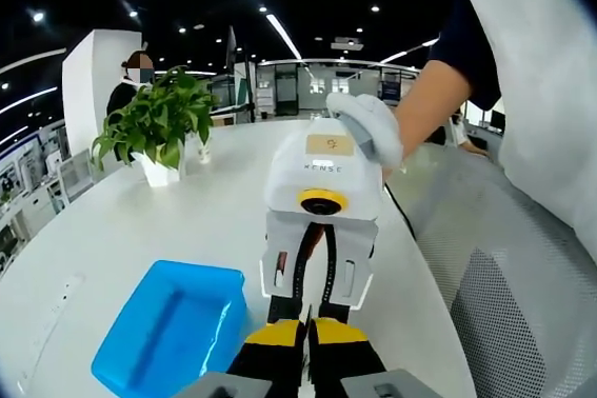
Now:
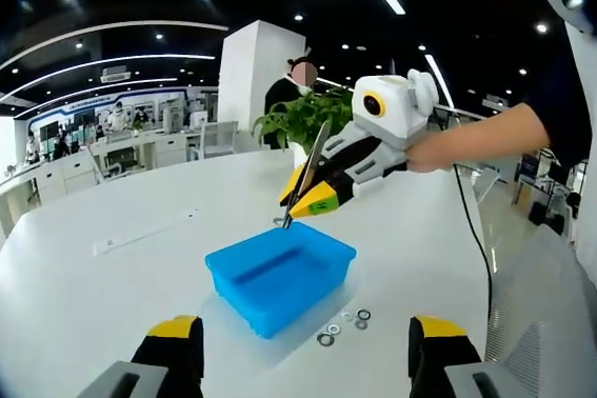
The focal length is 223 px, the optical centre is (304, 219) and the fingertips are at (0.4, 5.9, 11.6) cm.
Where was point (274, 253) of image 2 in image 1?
[156, 310]
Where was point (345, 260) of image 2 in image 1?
[237, 289]
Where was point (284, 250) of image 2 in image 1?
[164, 300]
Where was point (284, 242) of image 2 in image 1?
[160, 291]
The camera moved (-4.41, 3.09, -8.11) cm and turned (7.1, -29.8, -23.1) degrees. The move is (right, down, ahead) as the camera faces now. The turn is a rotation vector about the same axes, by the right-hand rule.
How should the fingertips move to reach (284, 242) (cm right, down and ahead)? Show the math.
Match in image 1: (160, 291)
Lens distortion: large, but it has little effect on this depth
Without the rotation = (160, 291) rotated by (-7.1, 29.8, 23.1) degrees = (269, 274)
Shift in y = 274 − 242 = 32 px
Pixels from centre = 274 − 219 = 55 px
Depth = (focal length × move down − pixels from centre × move ahead) / shift = (223 × 3.09 − 55 × (-8.11)) / 32 = (689.07 − (-446.05)) / 32 = 1135.12 / 32 = 35.5 cm
Right of the camera = (x − centre x) × depth / focal length = (284 − 304) × 35.5 / 223 = -3.2 cm
Down from the camera = (y − centre y) × depth / focal length = (242 − 219) × 35.5 / 223 = 3.7 cm
Offset = (right, down, depth) − fingertips = (-3.2, 3.7, 35.5) − (0.4, 5.9, 11.6) = (-3.6, -2.2, 23.9) cm
Between the fingers? no
